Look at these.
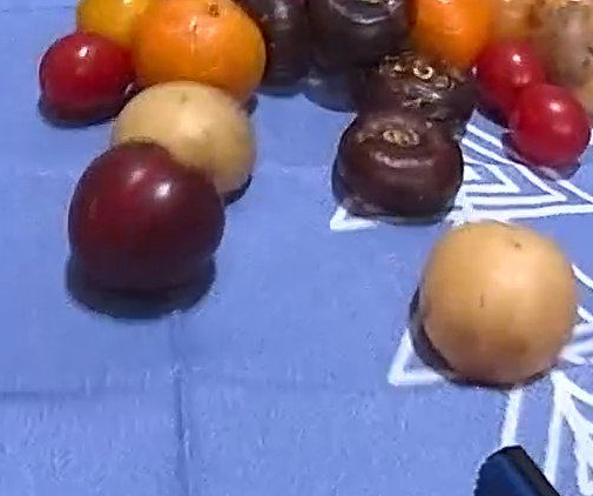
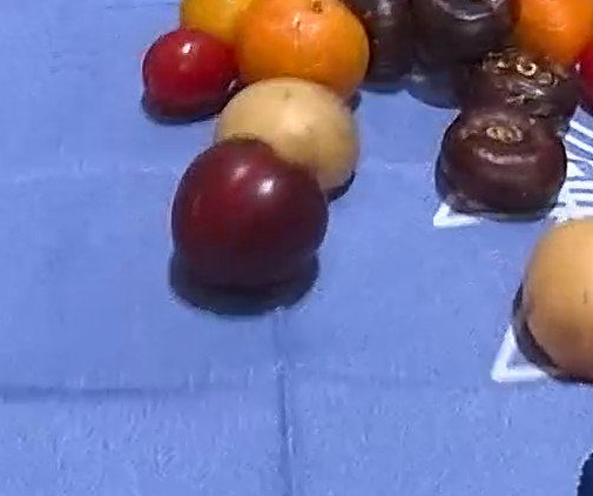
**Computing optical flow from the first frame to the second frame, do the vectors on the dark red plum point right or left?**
Right.

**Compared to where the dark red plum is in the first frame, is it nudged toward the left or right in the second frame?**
Right.

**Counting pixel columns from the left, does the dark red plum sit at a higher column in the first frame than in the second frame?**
No.

